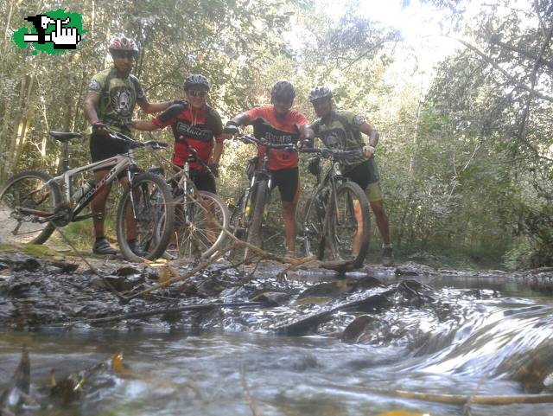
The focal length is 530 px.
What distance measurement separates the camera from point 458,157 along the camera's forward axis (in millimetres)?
15617

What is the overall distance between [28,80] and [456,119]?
9045mm

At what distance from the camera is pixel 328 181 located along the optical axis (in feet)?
20.4

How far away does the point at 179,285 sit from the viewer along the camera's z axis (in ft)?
10.2

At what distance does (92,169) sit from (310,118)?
992 cm

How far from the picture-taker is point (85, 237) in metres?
8.26

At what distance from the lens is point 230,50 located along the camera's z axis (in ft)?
31.7

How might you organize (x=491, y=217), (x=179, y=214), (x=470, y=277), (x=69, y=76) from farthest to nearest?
(x=491, y=217)
(x=69, y=76)
(x=470, y=277)
(x=179, y=214)

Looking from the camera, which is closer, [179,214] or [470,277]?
[179,214]

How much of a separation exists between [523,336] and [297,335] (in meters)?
0.95

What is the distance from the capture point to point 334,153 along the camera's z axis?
19.5ft

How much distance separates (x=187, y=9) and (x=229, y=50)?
1.30 meters

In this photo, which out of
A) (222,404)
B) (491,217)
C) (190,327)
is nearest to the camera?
(222,404)

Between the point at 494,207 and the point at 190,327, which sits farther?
the point at 494,207

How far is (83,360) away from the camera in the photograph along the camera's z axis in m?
1.64

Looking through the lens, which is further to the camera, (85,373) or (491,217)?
(491,217)

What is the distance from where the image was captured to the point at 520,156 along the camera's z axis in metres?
10.4

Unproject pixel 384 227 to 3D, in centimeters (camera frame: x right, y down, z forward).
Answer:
(136, 24, 659)

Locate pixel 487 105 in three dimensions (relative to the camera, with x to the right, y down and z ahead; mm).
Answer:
(4207, -2030, 10461)

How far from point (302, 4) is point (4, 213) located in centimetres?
728

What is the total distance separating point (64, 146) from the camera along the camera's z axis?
5844 mm

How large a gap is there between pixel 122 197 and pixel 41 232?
1290 millimetres

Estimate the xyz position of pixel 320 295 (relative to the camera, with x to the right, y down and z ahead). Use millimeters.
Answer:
(261, 511, 3076)
